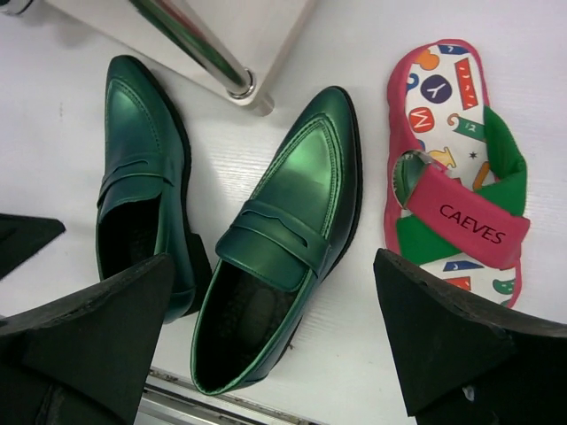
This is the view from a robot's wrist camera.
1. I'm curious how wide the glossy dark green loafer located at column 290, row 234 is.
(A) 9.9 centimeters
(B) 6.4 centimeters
A
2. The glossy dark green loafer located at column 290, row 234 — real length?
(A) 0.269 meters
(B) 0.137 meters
A
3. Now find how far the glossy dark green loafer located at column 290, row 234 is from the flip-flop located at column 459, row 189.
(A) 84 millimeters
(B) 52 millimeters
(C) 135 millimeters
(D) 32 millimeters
C
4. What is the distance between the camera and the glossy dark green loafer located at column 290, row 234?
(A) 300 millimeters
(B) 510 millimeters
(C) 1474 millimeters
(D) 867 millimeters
A
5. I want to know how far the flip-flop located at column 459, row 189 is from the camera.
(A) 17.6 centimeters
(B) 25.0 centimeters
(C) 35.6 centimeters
B
